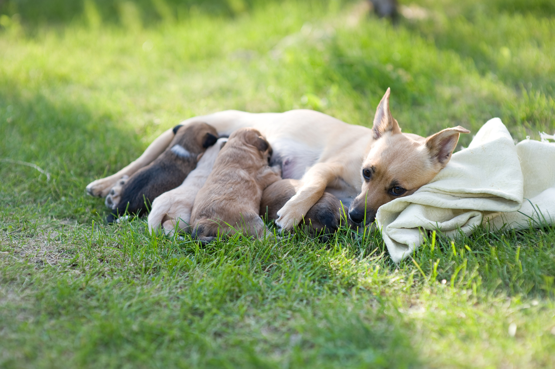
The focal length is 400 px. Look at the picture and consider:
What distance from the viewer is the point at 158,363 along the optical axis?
1.96m

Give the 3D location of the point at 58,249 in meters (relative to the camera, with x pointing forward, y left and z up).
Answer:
(2.94, 1.62, -0.48)

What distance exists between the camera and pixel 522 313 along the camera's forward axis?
2.18 meters

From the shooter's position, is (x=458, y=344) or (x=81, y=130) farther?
(x=81, y=130)

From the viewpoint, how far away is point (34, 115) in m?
5.26

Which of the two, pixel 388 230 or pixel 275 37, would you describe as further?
pixel 275 37

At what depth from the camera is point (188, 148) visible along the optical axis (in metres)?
3.86

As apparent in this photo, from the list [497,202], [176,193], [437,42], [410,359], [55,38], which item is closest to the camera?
[410,359]

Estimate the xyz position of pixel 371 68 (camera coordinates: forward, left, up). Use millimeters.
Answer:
(5309, -1251, 1540)

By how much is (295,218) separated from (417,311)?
1106 mm

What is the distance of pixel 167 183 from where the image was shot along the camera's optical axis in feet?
11.8

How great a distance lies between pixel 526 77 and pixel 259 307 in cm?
473

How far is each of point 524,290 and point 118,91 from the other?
5.89m

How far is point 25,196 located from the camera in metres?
3.76

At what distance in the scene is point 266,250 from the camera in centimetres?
283

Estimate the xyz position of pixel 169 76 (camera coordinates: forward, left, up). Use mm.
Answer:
(6852, 1860, 1860)

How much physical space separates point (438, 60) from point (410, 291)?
4.22m

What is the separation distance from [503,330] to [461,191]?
1.05 m

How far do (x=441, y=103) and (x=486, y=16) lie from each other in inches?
140

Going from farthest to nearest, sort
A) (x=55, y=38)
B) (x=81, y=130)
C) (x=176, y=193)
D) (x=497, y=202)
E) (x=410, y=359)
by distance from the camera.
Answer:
(x=55, y=38) → (x=81, y=130) → (x=176, y=193) → (x=497, y=202) → (x=410, y=359)

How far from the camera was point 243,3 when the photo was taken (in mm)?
9297

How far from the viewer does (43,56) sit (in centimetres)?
707

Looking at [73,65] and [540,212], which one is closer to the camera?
[540,212]
